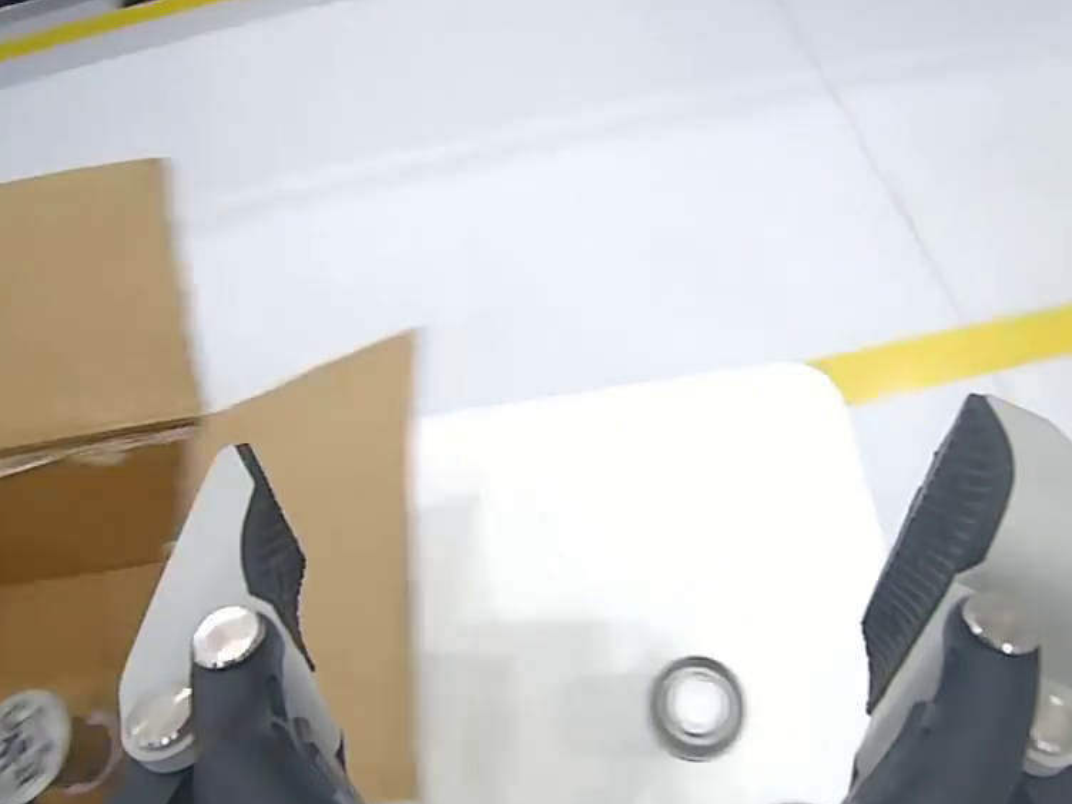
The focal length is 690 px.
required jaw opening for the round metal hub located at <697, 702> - 51 millimeters.
